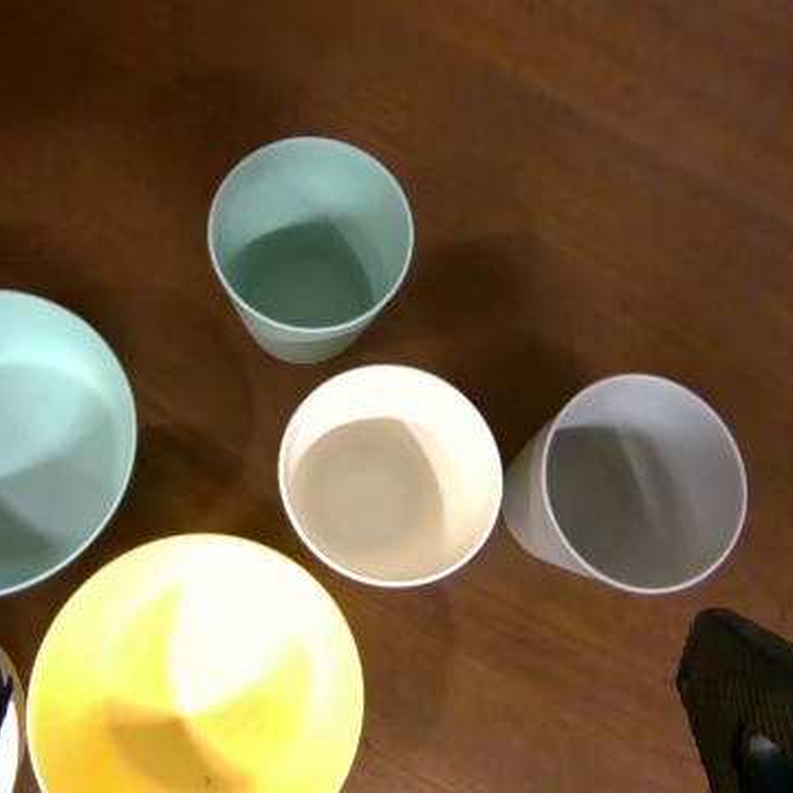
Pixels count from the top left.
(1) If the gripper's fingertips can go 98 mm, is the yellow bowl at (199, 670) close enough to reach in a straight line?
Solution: no
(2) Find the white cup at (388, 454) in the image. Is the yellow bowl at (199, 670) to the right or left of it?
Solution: left
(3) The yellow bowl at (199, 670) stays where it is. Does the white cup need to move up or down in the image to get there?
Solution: down
